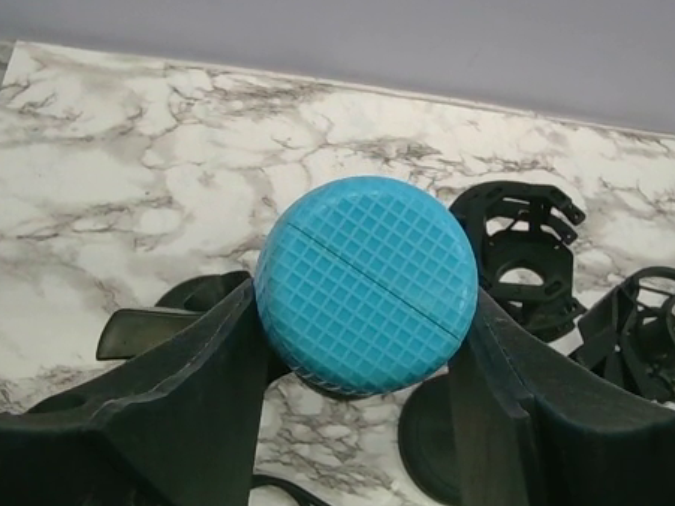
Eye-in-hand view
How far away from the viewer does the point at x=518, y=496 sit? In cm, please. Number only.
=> 7.3
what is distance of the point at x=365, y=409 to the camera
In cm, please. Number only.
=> 50.1
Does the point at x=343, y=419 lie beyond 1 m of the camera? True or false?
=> false
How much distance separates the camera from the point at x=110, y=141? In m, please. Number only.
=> 0.562
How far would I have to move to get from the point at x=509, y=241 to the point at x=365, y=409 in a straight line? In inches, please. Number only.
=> 7.9
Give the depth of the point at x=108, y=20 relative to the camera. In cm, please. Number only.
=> 58.2
